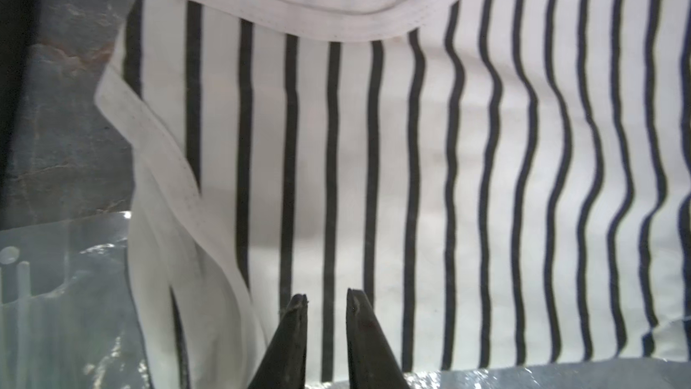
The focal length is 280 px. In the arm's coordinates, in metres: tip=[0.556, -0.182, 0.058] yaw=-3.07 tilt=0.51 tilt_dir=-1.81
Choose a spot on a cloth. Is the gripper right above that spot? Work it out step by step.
Cloth: pixel (440, 138)
Spot straight below the gripper: (314, 279)
Gap right in the picture ≈ 0.058 m
Gap up in the picture ≈ 0.059 m
Picture right, in the arm's axes = (cos(yaw), sin(yaw)) = (cos(-3.07), sin(-3.07)) = (-0.997, -0.072)
Picture up, in the arm's axes = (-sin(yaw), cos(yaw)) = (0.072, -0.997)
Move = gap right × picture right + gap up × picture up = 0.058 × (-0.997, -0.072) + 0.059 × (0.072, -0.997) = (-0.054, -0.063) m
Target = tip + move = (0.556, -0.182) + (-0.054, -0.063) = (0.502, -0.245) m
Length of the move = √((-0.054)² + (-0.063)²) = 0.083 m
Lined up (within 0.02 m)? 0.083 ≥ 0.02, so no
